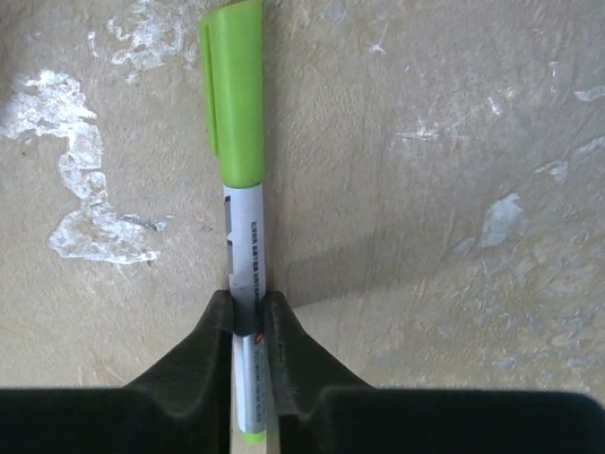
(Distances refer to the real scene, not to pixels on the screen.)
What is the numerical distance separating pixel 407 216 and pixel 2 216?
4.60 inches

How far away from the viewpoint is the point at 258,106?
0.376ft

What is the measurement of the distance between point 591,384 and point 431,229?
82mm

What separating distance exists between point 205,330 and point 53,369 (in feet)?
0.313

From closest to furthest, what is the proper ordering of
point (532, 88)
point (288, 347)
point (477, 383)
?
1. point (288, 347)
2. point (532, 88)
3. point (477, 383)

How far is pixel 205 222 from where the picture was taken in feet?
0.453

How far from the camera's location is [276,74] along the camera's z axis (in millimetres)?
119

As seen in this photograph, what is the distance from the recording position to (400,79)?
12.0 centimetres

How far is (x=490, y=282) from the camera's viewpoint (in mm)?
147

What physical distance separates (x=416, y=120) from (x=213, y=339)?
0.072 meters

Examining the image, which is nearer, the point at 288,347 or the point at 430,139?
the point at 288,347

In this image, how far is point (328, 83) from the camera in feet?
0.394

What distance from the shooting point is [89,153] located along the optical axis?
128 millimetres

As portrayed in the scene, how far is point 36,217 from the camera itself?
0.138 metres

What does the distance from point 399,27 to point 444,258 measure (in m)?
0.064

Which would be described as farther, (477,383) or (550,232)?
(477,383)

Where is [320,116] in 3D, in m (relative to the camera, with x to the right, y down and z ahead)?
(0.004, -0.027, 0.124)

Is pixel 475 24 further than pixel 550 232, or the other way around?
pixel 550 232

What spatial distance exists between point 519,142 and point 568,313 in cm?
5.8

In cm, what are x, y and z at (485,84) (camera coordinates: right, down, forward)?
(4.2, -3.3, 12.0)

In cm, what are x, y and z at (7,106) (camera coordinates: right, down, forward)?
(-7.7, -3.1, 12.2)

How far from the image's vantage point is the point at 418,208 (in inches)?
5.35

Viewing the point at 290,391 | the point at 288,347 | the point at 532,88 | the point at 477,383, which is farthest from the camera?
the point at 477,383
